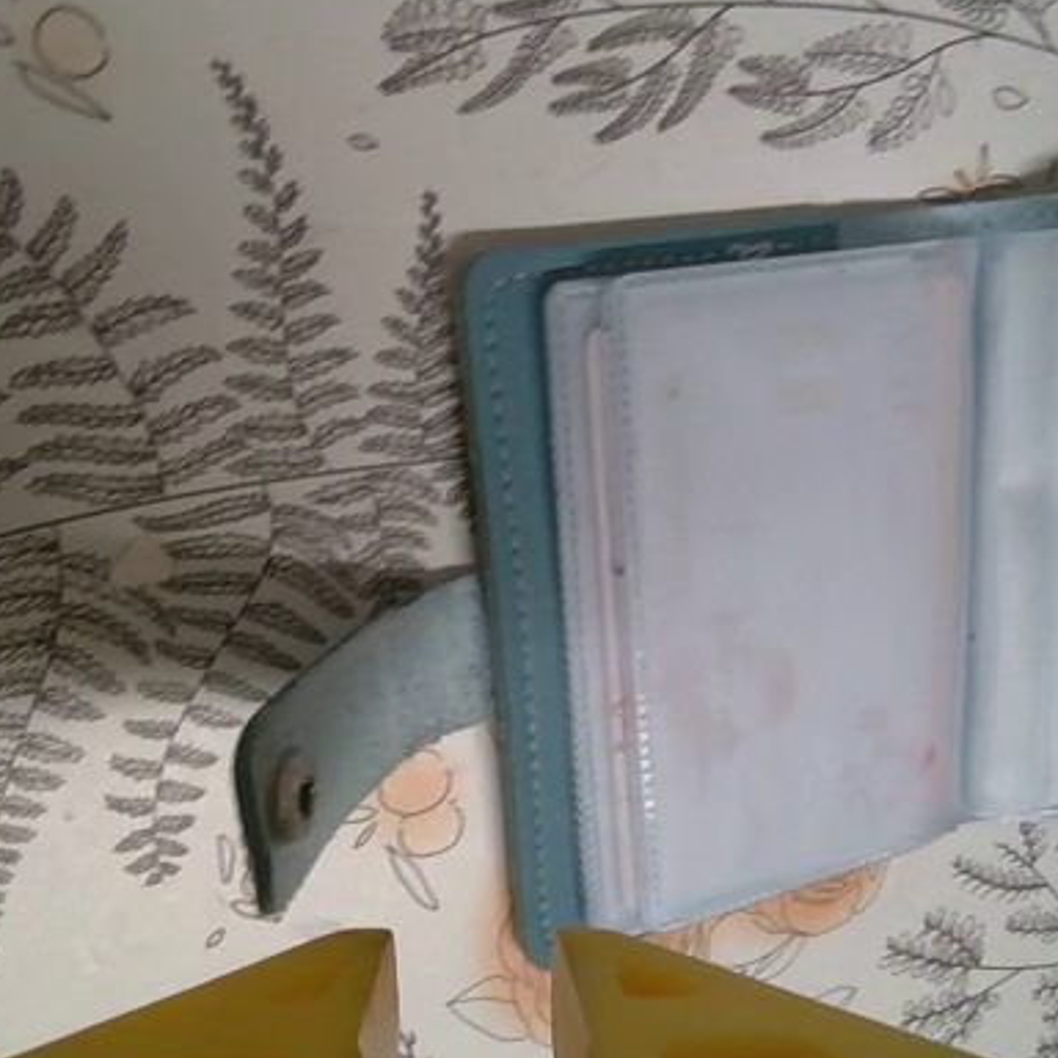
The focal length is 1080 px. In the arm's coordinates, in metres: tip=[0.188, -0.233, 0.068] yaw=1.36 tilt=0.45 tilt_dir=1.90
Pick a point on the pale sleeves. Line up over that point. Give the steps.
Pale sleeves: at (775, 582)
Spot straight below the gripper: (343, 795)
Gap right in the image ≈ 0.065 m
Gap up in the image ≈ 0.020 m
Image right, in the arm's axes = (cos(yaw), sin(yaw)) = (cos(1.36), sin(1.36)) = (0.209, 0.978)
Image up, in the arm's axes = (-sin(yaw), cos(yaw)) = (-0.978, 0.209)
Move = gap right * image right + gap up * image up = 0.065 * (0.209, 0.978) + 0.020 * (-0.978, 0.209) = (-0.006, 0.068) m
Target = tip + move = (0.188, -0.233) + (-0.006, 0.068) = (0.182, -0.165) m
Length of the move = sqrt((-0.006)^2 + 0.068^2) = 0.068 m
Lined up before moving (within 0.02 m)? 0.068 >= 0.02, so no
